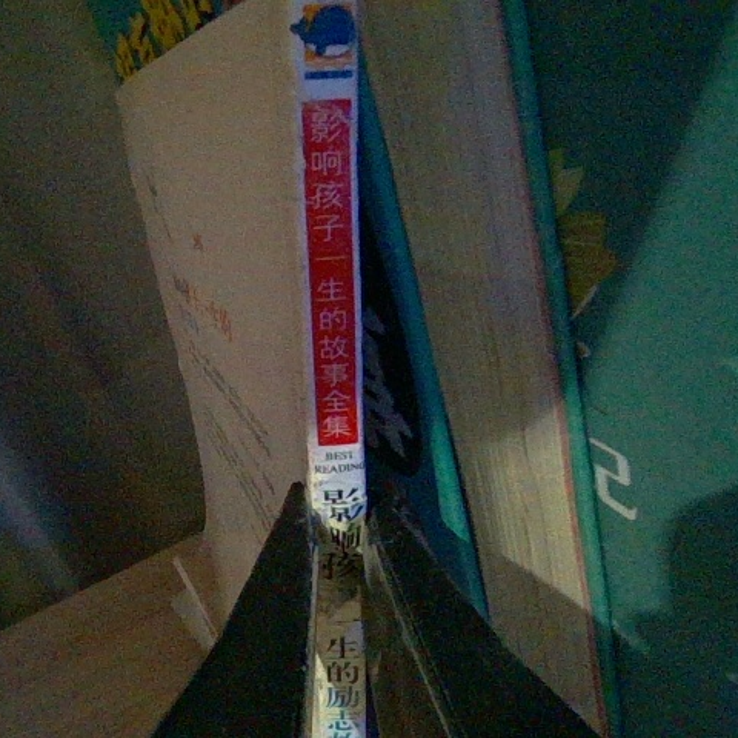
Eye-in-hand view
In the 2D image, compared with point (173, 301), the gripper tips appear lower.
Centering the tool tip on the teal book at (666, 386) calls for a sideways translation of 47 millimeters right.
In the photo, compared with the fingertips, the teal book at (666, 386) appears higher.
